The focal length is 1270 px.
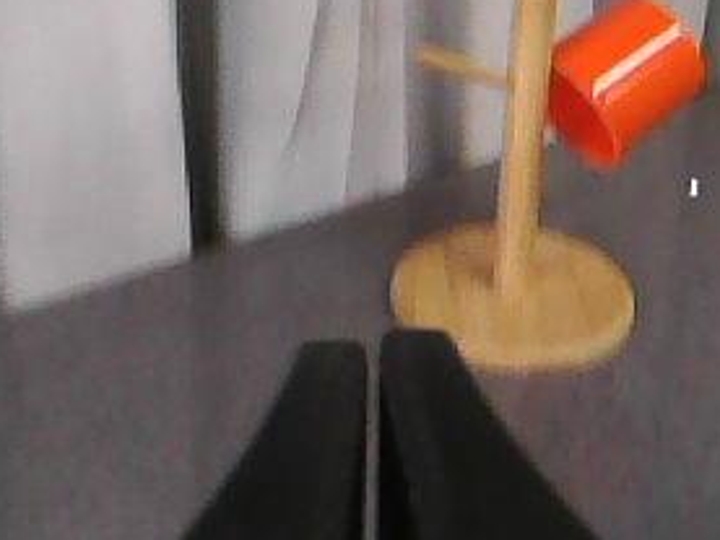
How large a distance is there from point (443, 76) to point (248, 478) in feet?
2.34

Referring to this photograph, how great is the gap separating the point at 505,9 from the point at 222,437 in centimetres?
33.7

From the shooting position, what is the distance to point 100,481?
1.906 feet

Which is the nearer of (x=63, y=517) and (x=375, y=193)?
(x=63, y=517)

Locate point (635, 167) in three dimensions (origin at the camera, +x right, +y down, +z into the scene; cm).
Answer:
(17.8, -6.6, 81.8)

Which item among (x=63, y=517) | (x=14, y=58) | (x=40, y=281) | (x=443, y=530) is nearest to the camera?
(x=443, y=530)

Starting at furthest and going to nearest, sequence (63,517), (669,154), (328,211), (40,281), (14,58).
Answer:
(669,154) > (328,211) > (40,281) > (14,58) > (63,517)

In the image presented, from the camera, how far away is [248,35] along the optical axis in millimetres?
689

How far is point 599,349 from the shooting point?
64.3 centimetres

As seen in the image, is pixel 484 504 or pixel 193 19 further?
pixel 193 19

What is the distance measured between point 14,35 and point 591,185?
36.9 cm

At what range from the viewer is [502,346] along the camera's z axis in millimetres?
638

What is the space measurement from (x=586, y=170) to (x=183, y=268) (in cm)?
26.8

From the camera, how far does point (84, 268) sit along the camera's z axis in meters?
0.70

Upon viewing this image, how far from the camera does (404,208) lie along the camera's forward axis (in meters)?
0.78

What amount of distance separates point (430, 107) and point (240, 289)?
0.585 ft

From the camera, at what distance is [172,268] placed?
0.72 metres

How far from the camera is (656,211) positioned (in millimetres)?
770

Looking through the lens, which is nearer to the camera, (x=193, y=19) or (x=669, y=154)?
(x=193, y=19)

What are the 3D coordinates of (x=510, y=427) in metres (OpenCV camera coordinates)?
(0.070, 0.072, 0.604)

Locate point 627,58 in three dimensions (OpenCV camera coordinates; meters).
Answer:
(0.132, -0.104, 0.617)

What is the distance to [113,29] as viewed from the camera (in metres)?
0.62

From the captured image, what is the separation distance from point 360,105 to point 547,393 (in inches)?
8.63
